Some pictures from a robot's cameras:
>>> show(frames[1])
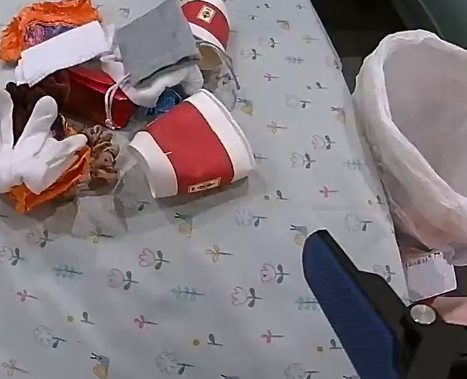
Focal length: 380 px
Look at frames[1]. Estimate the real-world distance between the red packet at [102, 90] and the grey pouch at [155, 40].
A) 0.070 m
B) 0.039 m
A
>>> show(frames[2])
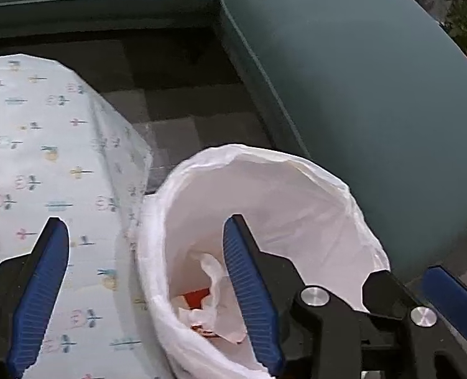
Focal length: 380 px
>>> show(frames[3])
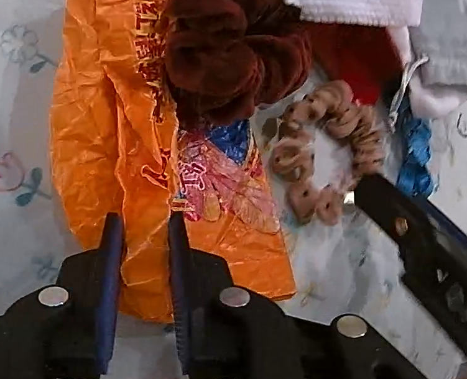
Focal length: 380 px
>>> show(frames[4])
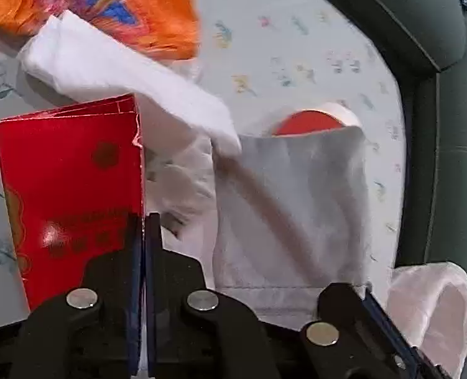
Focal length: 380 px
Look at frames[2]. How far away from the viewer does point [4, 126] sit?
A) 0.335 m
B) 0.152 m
A
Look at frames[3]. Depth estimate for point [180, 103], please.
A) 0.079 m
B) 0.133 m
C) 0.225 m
B
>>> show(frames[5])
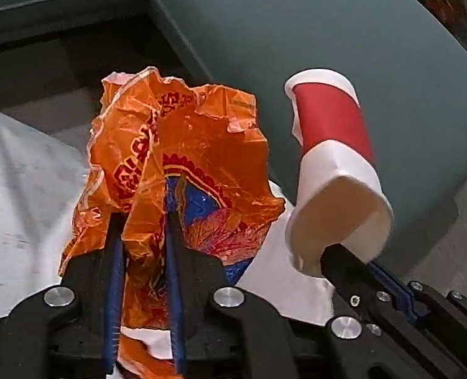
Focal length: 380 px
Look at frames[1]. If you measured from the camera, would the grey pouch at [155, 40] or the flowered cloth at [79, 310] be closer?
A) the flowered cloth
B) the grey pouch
A
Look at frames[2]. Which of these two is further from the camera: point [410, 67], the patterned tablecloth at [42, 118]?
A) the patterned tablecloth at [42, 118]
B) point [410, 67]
B
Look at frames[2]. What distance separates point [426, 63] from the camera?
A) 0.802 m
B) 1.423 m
A
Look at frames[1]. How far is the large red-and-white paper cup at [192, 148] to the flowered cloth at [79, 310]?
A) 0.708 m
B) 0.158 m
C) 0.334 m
B
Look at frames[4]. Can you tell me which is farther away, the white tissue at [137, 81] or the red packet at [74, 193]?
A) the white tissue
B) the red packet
A
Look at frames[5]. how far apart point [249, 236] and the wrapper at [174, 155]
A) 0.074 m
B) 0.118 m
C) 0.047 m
C
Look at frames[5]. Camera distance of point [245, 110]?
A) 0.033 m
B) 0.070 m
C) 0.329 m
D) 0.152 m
D
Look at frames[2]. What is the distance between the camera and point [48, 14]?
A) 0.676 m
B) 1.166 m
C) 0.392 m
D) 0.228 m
A
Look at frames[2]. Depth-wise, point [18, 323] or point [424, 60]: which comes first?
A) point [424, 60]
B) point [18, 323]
B
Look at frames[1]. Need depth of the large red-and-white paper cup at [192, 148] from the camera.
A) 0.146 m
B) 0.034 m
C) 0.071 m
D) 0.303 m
D
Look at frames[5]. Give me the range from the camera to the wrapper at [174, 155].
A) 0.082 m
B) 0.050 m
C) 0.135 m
C
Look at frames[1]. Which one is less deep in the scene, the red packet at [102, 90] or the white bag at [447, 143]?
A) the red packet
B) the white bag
A
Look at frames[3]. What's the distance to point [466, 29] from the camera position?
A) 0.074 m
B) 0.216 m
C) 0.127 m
B
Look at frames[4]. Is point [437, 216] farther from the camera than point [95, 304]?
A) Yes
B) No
A
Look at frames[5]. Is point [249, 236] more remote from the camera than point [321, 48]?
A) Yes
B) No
B
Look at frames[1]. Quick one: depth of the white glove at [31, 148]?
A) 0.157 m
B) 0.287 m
B
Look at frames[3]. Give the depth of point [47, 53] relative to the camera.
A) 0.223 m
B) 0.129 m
B
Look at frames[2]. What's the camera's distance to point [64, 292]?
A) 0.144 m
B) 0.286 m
B
